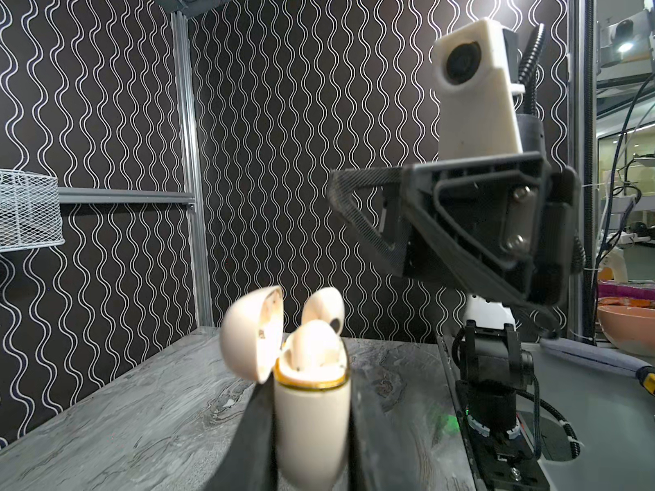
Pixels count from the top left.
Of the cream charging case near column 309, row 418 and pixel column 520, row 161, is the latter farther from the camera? yes
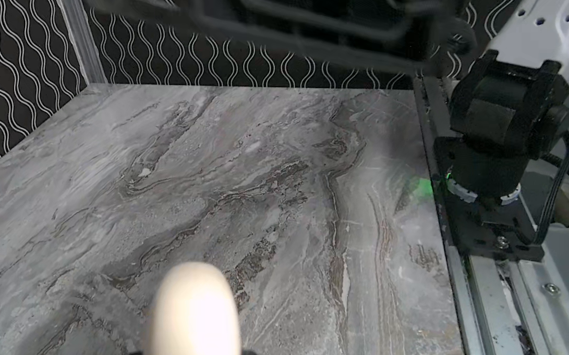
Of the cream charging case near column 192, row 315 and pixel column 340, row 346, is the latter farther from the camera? yes
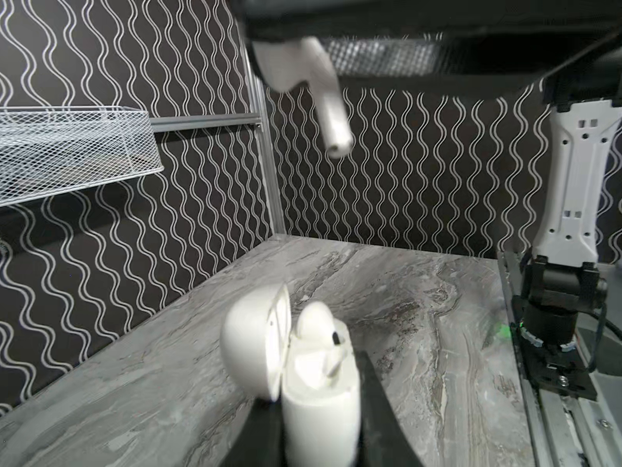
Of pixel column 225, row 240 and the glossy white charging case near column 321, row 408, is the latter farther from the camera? no
